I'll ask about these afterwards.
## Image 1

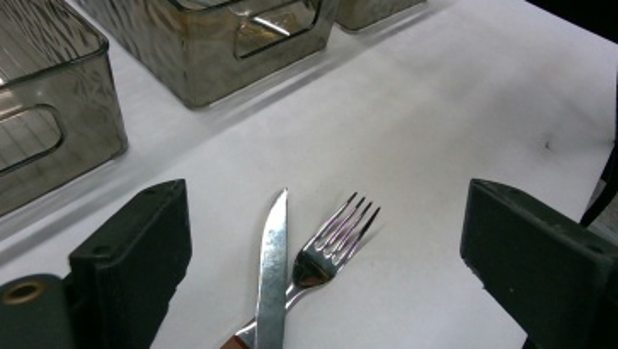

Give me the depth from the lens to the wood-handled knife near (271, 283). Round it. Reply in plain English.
Approximately 0.19 m.

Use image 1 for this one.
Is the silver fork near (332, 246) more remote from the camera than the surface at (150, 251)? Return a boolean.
True

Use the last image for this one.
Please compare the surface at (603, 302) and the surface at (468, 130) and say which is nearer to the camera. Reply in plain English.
That's the surface at (603, 302).

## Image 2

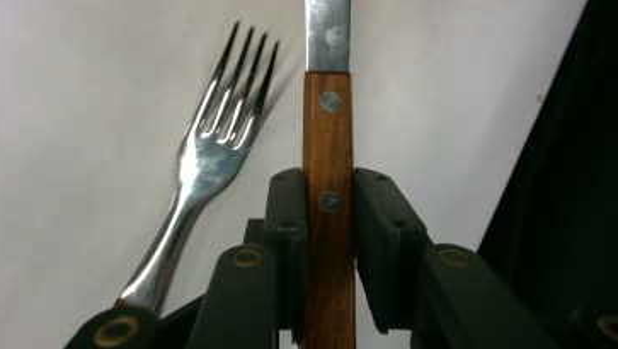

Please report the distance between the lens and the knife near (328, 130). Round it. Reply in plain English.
The depth is 0.09 m.

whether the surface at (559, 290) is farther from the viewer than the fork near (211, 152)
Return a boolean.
True

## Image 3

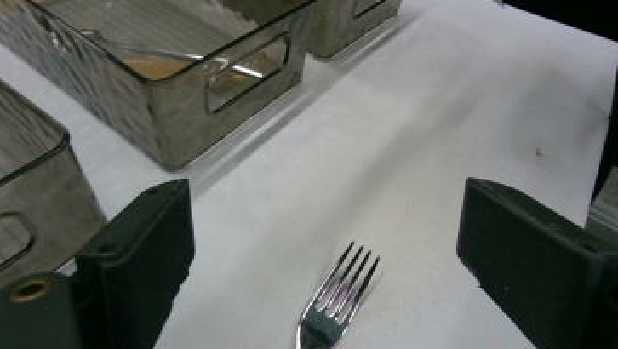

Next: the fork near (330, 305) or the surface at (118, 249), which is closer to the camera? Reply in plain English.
The surface at (118, 249) is closer to the camera.

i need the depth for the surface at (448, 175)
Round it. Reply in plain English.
0.28 m or so.

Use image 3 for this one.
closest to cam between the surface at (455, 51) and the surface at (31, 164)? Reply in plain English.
The surface at (31, 164).

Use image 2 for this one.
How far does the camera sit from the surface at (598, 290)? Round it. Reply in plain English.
Looks like 0.18 m.

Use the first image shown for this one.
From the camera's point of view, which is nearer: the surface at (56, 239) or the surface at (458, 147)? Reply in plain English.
Closer: the surface at (56, 239)

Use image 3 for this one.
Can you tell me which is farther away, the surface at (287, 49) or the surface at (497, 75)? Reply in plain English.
The surface at (497, 75) is the more distant one.

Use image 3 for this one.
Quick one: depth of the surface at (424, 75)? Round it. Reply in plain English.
It's roughly 0.36 m from the lens.

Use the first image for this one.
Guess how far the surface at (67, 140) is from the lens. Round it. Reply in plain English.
I'd estimate 0.18 m.

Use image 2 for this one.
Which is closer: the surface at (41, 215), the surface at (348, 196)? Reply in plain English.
The surface at (348, 196) is in front.

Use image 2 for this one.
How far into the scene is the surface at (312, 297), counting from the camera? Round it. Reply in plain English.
It's 0.09 m away.

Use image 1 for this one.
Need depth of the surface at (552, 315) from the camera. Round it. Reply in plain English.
About 0.07 m.

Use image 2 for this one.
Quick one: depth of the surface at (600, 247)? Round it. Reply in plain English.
0.18 m from the camera.

